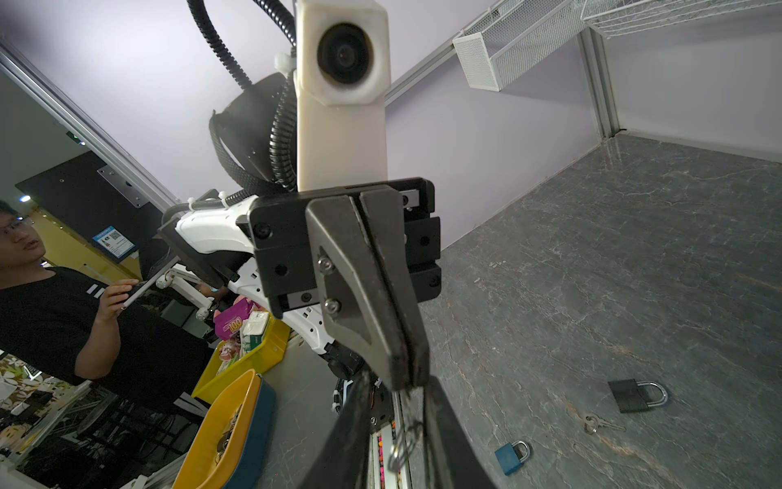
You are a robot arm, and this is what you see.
1. By how much, and which way, is the key near (593, 421) off to the side of the gripper (inches)? Round it. Positive means left.
-10
2. How far is it, along the gripper's heading, from the fingertips to the key near (593, 421) (inches)? Round it.
5
3. Does reaching the blue padlock mean moving the hand left or right?
right
4. How much more must the gripper move forward for its fingers to be level with the blue padlock (inches)? Round it.
5
